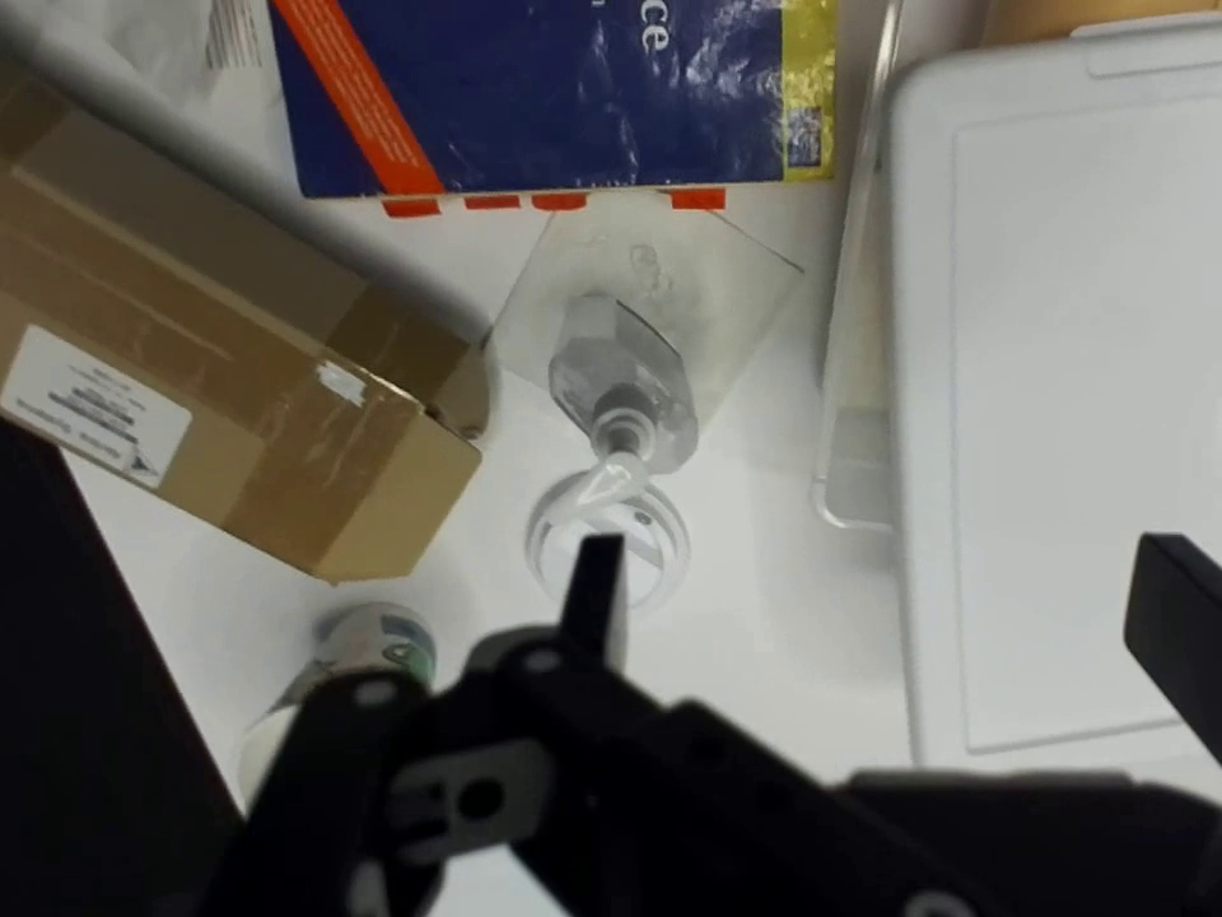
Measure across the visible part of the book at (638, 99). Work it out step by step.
Actual size: about 23.7 cm
Edges: (285, 99), (831, 99)
Size in pixels = 831 - 285 = 546 px
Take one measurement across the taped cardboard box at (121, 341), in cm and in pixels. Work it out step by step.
Actual size: about 14.3 cm
Edges: (59, 442), (215, 190)
Size in pixels = sqrt((215 - 59)^2 + (442 - 190)^2) = 296 px
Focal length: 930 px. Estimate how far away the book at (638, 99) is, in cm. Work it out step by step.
Depth = focal length * actual size / size in pixels = 930 * 23.7 / 546 = 40.4 cm
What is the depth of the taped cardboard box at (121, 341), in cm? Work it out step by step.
Depth = focal length * actual size / size in pixels = 930 * 14.3 / 296 = 44.9 cm
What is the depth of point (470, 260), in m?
0.474
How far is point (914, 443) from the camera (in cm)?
39.2
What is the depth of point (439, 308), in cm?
48.2
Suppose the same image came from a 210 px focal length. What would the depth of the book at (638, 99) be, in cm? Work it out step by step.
Depth = focal length * actual size / size in pixels = 210 * 23.7 / 546 = 9.1 cm
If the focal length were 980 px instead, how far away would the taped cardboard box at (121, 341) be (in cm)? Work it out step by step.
Depth = focal length * actual size / size in pixels = 980 * 14.3 / 296 = 47.3 cm
